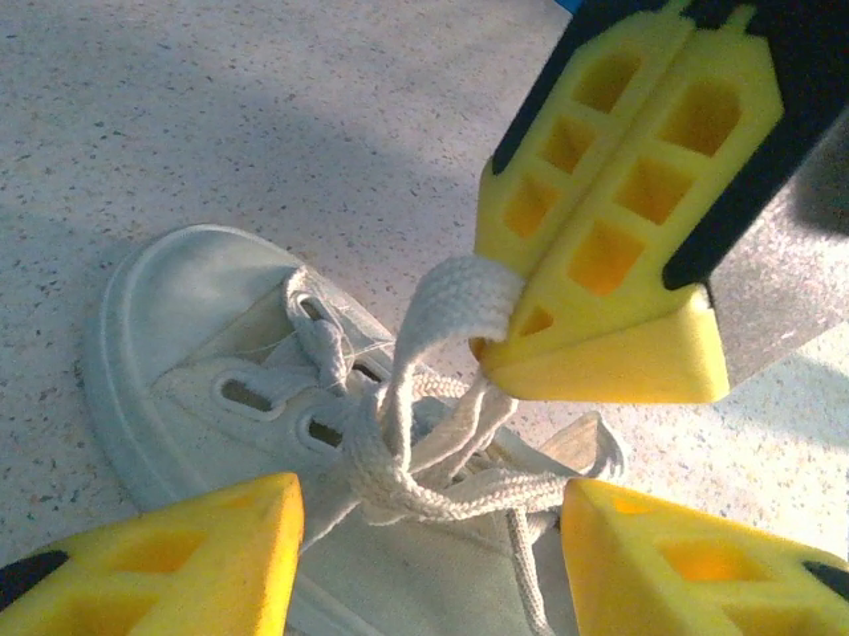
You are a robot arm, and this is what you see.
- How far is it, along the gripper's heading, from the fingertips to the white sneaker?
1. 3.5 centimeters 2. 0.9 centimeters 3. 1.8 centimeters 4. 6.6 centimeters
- 4.
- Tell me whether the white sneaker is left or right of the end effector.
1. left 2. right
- 1.
